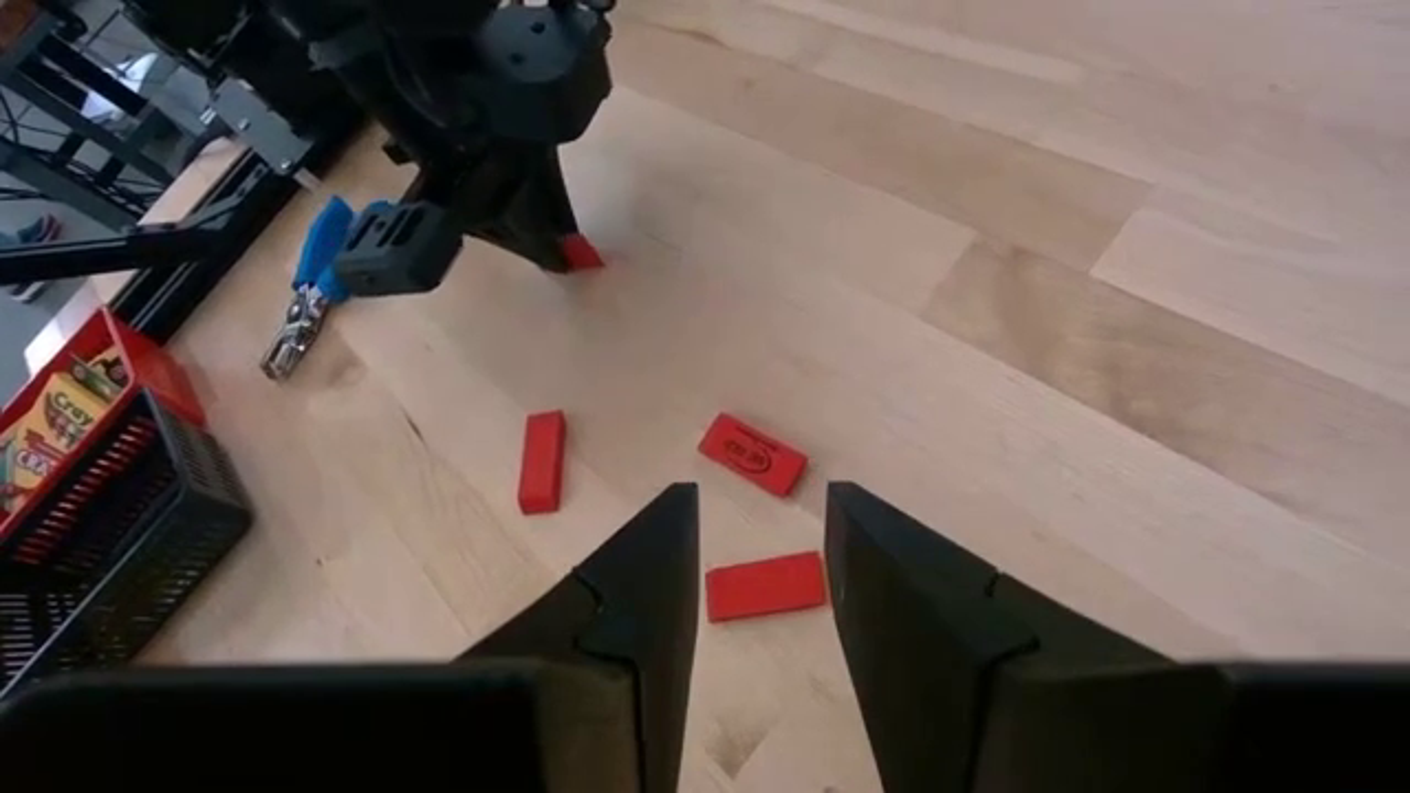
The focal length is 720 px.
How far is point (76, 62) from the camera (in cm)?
217.7
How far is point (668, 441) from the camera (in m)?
0.332
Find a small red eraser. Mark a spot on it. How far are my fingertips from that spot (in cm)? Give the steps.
Where the fingertips would meet: at (770, 516), depth ≈ 10.9 cm
Small red eraser: at (776, 584), depth ≈ 27.6 cm
Ahead = object depth - fingertip depth = 27.6 - 10.9 = 16.7 cm
Right of the fingertips ≈ 1.9 cm
Down from the fingertips ≈ 5.5 cm
Straight-line distance = √(ahead² + right² + down²) = √(16.7² + 1.9² + 5.5²) = 17.7 cm
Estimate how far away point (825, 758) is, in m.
0.251
